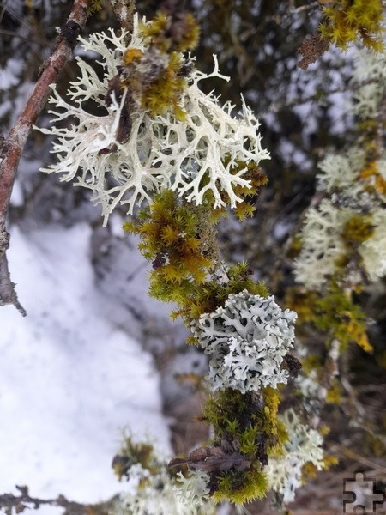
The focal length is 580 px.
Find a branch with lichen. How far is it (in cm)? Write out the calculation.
Position in the image: (180, 241)
Edge pixels: (135, 18), (259, 495)
Span in the image = √((259 − 135)² + (495 − 18)²) = 493 px
Actual span ≈ 14.4 cm
Distance = focal length × actual span / span in the image = 580 × 14.4 / 493 = 16.9 cm
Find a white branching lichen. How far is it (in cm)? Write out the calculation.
Position in the image: (149, 137)
Edge pixels: (50, 112), (266, 158)
Span in the image = √((266 − 50)² + (158 − 112)²) = 221 px
Actual span ≈ 6.4 cm
Distance = focal length × actual span / span in the image = 580 × 6.4 / 221 = 16.8 cm
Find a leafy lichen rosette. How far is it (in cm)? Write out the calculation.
Position in the image: (246, 342)
Edge pixels: (227, 387), (263, 298)
Span in the image = √((263 − 227)² + (387 − 298)²) = 96 px
Actual span ≈ 2.8 cm
Distance = focal length × actual span / span in the image = 580 × 2.8 / 96 = 16.9 cm
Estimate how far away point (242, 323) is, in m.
0.170
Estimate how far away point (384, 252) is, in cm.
23.7
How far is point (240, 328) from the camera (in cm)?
16.9
